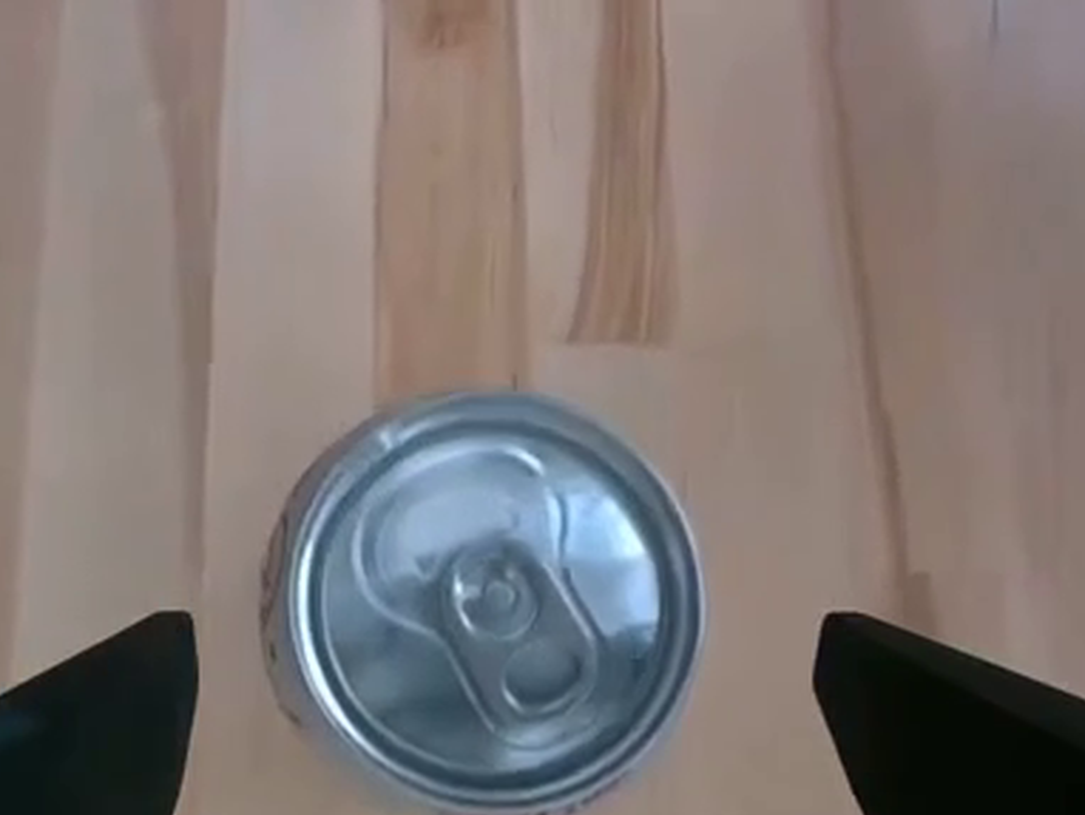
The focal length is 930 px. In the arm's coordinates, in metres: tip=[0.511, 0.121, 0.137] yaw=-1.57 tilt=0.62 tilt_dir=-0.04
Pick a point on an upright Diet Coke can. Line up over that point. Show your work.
Upright Diet Coke can: pixel (492, 603)
Where the gripper would land: (523, 662)
Error right in the image: about -0.004 m
Error up in the image: about 0.007 m
Image right, in the arm's axes = (cos(yaw), sin(yaw)) = (cos(-1.57), sin(-1.57)) = (0.001, -1.000)
Image up, in the arm's axes = (-sin(yaw), cos(yaw)) = (1.000, 0.001)
Move = error right * image right + error up * image up = -0.004 * (0.001, -1.000) + 0.007 * (1.000, 0.001) = (0.007, 0.004) m
New position = tip + move = (0.511, 0.121) + (0.007, 0.004) = (0.518, 0.125) m
Distance to move = sqrt(0.007^2 + 0.004^2) = 0.008 m
Lined up to begin with (within 0.02 m)? 0.008 < 0.02, so yes
